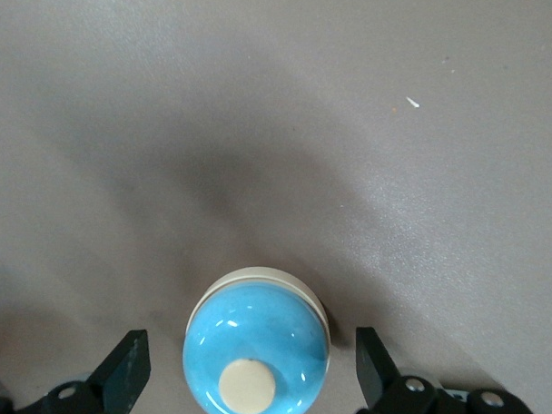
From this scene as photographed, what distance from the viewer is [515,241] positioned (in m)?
0.150

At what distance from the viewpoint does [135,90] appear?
0.513 feet

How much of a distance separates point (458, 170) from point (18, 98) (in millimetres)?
200

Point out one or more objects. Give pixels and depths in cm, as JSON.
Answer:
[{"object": "bell", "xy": [255, 355], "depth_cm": 11.9}]

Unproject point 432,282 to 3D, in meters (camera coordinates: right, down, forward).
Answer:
(0.069, 0.033, 0.153)

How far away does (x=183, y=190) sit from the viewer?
0.158m

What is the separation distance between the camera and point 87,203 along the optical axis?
16.1 cm

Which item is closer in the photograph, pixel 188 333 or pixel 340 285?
pixel 188 333

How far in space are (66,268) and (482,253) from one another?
0.188m

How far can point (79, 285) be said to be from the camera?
164mm

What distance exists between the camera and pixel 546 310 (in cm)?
15.1

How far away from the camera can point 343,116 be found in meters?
0.152

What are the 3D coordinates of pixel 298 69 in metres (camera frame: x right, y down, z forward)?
(0.010, -0.059, 0.151)

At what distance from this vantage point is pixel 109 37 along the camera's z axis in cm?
15.6

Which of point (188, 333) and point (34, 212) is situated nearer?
point (188, 333)

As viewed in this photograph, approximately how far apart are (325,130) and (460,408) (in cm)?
11.0

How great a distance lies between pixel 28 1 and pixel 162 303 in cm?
15.0
